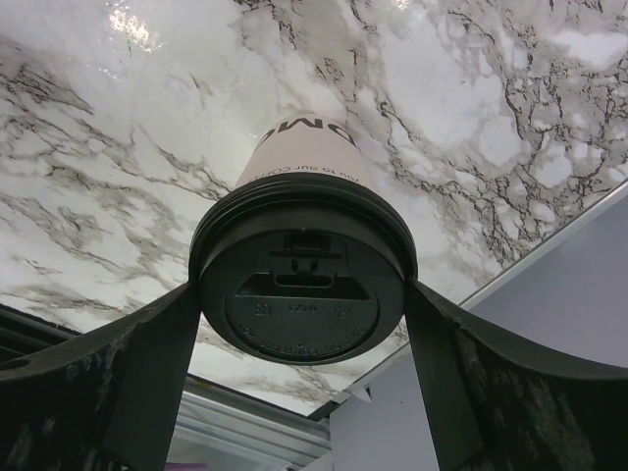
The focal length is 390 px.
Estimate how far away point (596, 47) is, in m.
0.201
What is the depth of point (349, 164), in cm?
15.8
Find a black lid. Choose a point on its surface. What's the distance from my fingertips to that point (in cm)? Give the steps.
Where the fingertips would meet: pixel (300, 288), depth ≈ 14.9 cm
Black lid: pixel (304, 260), depth ≈ 12.9 cm
Forward = object depth - fingertip depth = 12.9 - 14.9 = -2.0 cm
Right of the fingertips ≈ 0.2 cm
Down from the fingertips ≈ -1.2 cm
Total distance = √(forward² + right² + down²) = √((-2.0)² + 0.2² + (-1.2)²) = 2.3 cm
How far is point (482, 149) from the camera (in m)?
0.236
